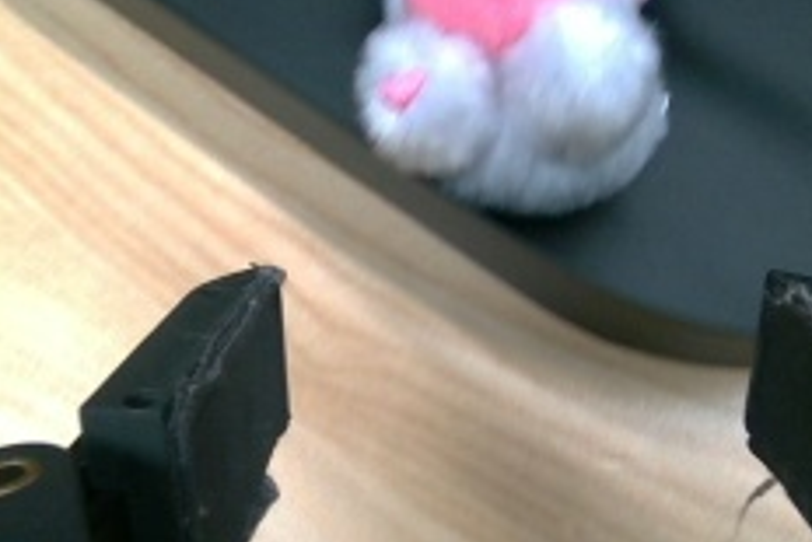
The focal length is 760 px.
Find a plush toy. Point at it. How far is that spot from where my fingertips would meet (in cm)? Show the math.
Where the fingertips would meet: pixel (517, 337), depth ≈ 11.2 cm
Plush toy: pixel (512, 96), depth ≈ 14.1 cm
Ahead = object depth - fingertip depth = 14.1 - 11.2 = 2.9 cm
Right of the fingertips ≈ 0.1 cm
Down from the fingertips ≈ -4.3 cm
Distance = √(ahead² + right² + down²) = √(2.9² + 0.1² + (-4.3)²) = 5.2 cm
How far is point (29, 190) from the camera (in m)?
0.171
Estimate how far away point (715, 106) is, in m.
0.174
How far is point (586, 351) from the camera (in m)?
0.159
